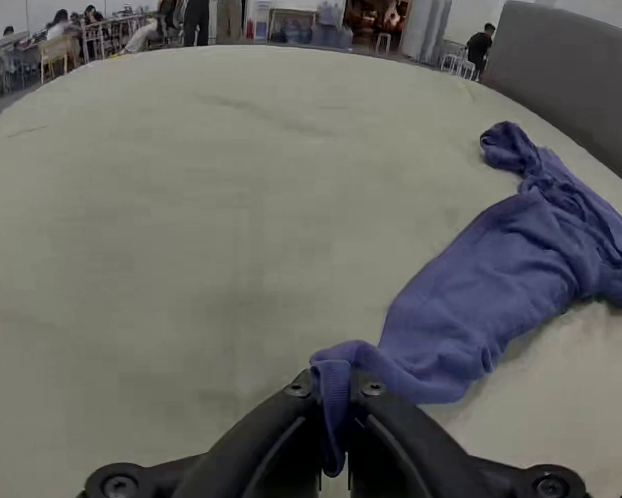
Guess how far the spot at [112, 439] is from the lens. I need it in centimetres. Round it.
11 centimeters.
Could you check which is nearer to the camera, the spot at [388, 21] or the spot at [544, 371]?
The spot at [544, 371].
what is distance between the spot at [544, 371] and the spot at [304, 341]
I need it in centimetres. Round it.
17 centimeters.
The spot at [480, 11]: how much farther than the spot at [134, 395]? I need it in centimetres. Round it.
481 centimeters.
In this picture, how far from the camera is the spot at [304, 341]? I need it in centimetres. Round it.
16 centimeters.
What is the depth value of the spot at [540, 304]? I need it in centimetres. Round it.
17 centimeters.
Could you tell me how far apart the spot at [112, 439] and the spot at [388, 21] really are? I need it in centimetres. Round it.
823 centimeters.
